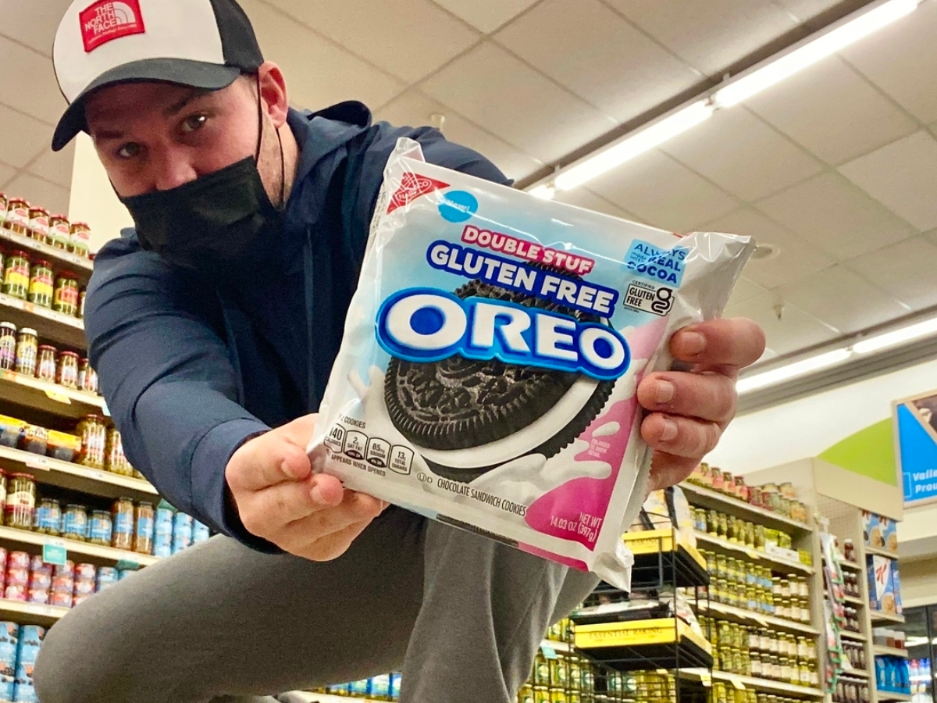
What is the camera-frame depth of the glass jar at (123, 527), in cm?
360.5
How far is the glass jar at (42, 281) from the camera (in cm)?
361.7
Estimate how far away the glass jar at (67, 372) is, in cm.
359.0
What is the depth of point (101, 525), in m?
3.545
